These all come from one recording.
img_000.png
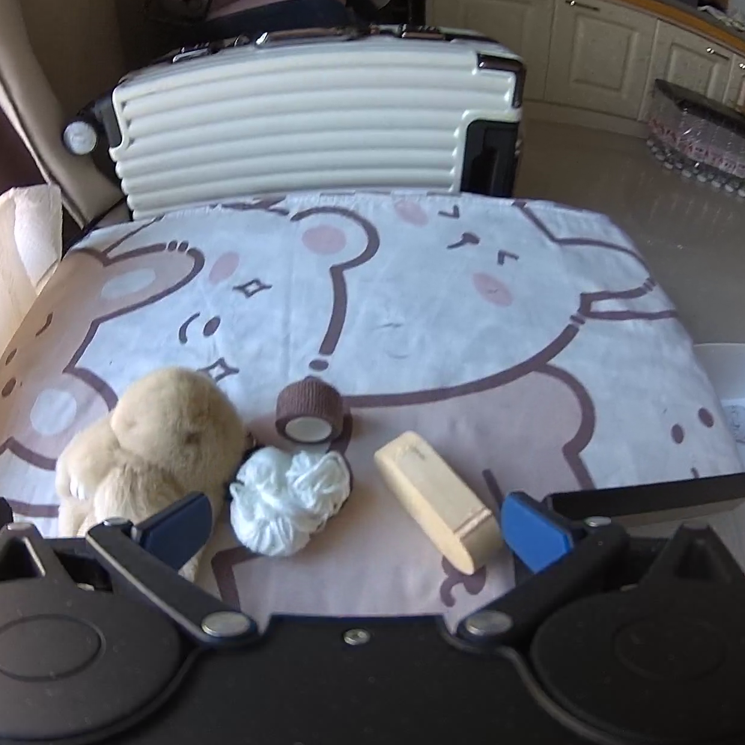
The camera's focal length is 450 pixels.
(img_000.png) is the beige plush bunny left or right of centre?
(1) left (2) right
1
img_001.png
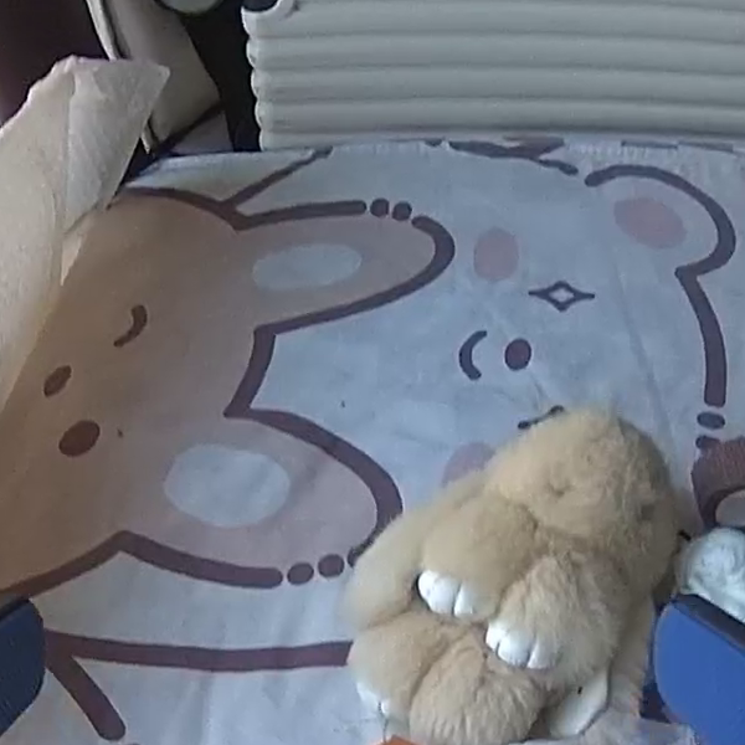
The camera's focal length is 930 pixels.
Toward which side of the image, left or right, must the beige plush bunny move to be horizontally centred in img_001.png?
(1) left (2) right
1
